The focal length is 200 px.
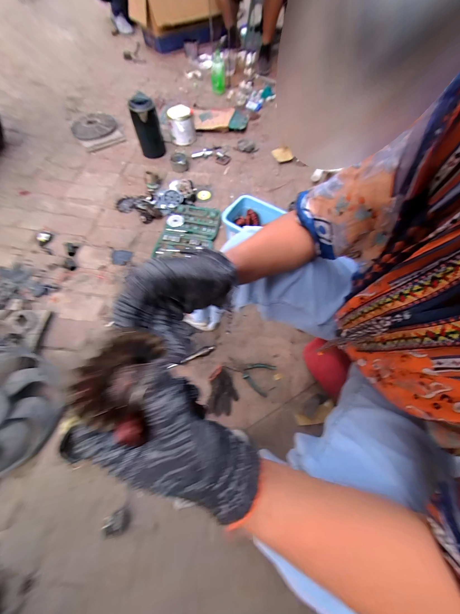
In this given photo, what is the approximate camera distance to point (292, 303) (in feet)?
1.410

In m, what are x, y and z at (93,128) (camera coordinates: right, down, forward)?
(-0.859, -1.127, 1.279)

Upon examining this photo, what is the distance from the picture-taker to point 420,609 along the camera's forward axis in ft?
0.493

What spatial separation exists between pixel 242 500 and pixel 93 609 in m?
0.778

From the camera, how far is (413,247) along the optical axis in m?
0.210

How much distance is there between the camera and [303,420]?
666 millimetres

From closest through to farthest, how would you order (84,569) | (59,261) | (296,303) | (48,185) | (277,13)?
(296,303)
(84,569)
(59,261)
(48,185)
(277,13)

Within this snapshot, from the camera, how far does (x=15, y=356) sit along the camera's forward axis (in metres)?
0.646

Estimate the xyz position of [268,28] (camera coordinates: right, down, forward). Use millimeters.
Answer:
(279, -2007, 1460)

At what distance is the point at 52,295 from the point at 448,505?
1172 mm

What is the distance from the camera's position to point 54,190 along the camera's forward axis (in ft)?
3.587

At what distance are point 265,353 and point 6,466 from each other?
0.847 metres

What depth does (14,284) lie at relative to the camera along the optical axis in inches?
33.26

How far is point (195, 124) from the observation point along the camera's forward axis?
1.353 meters

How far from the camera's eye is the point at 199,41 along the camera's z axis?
173.7 cm

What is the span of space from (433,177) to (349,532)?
1.032 ft

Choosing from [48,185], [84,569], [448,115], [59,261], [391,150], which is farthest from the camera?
[48,185]

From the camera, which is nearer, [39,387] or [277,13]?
[39,387]

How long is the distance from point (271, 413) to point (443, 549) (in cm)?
54.1

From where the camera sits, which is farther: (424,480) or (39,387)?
(39,387)

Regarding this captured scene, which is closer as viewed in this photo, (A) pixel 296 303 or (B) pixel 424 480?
(B) pixel 424 480

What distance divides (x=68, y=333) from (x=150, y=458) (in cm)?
84.2

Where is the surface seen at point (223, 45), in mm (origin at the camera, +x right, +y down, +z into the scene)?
(-50, -2002, 1550)
